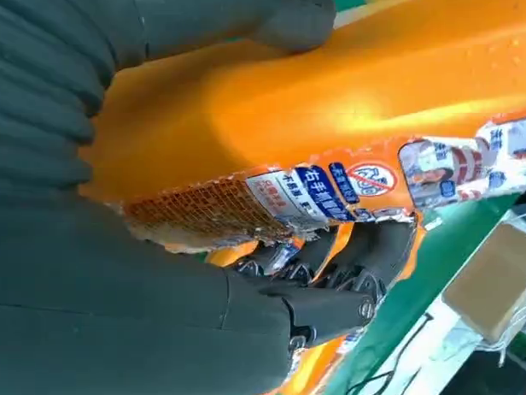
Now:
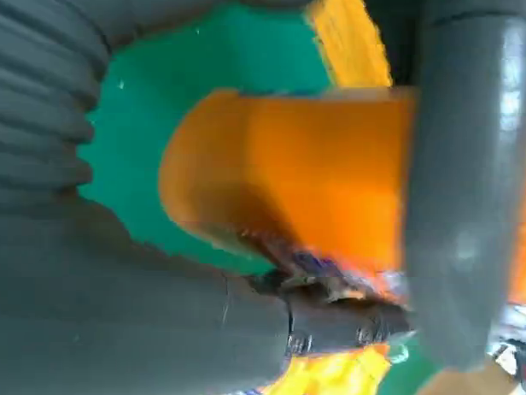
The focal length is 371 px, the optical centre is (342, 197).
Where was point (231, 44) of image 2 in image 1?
out of view
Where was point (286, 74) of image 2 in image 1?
out of view
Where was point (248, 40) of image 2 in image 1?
out of view
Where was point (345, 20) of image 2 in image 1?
out of view
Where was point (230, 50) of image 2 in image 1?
out of view
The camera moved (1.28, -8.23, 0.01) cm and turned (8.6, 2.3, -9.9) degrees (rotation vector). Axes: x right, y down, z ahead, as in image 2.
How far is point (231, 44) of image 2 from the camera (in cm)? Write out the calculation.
Same point in image 1: out of view, so can't triangulate
Depth by eye ~ 26.5 cm
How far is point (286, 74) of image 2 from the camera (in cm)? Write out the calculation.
Same point in image 1: out of view, so can't triangulate
Depth by eye ~ 31.1 cm
